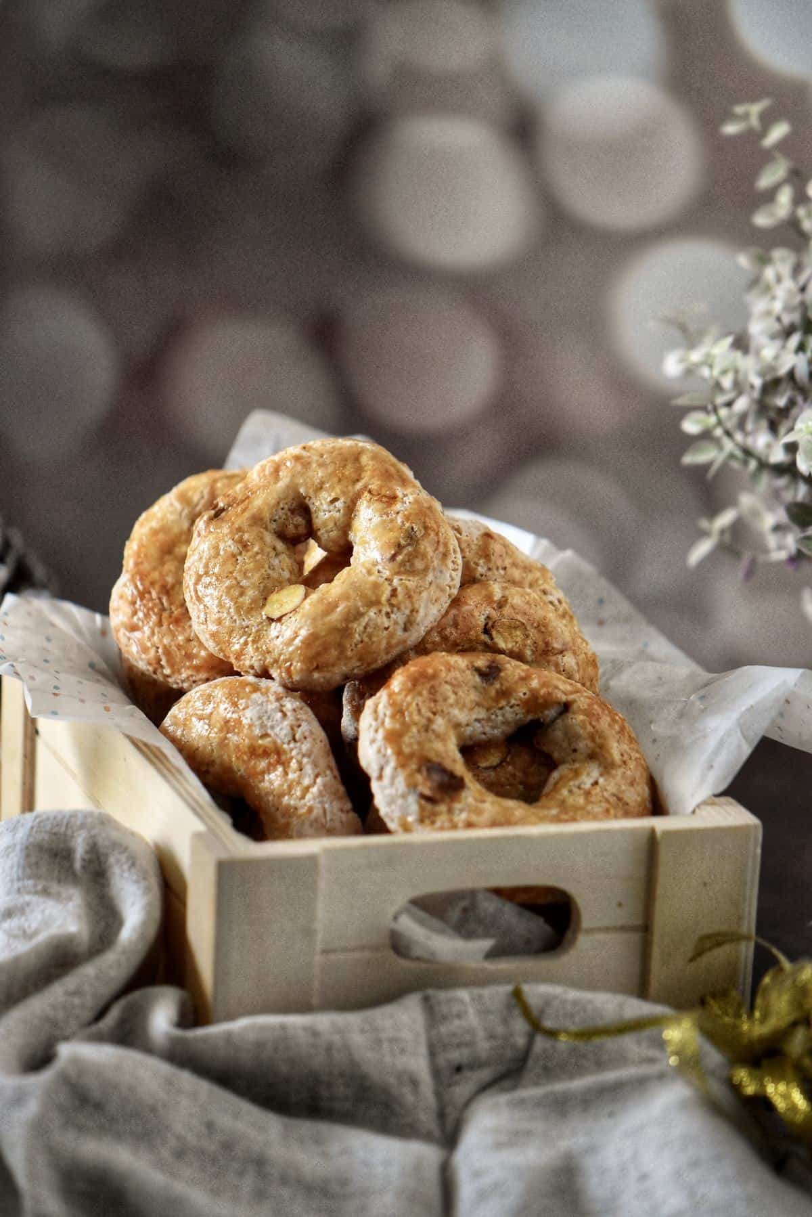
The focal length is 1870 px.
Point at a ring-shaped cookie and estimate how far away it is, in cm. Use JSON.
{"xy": [487, 715], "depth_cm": 52.0}
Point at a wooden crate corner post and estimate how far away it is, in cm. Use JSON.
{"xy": [702, 901], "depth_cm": 50.2}
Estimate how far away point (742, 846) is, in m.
0.50
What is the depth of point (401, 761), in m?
0.50
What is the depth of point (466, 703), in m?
0.52
